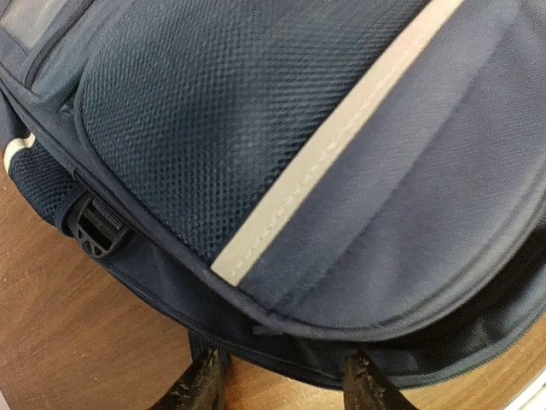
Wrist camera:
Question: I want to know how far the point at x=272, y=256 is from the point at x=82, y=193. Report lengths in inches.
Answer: Around 4.5 in

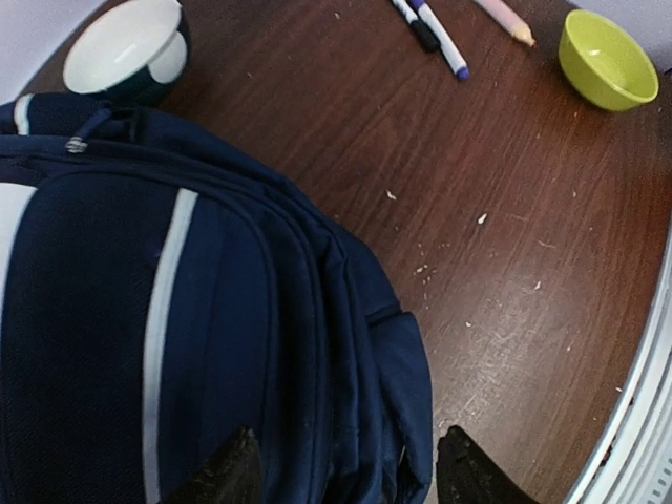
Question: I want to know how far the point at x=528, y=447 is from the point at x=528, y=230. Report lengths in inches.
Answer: Around 6.3 in

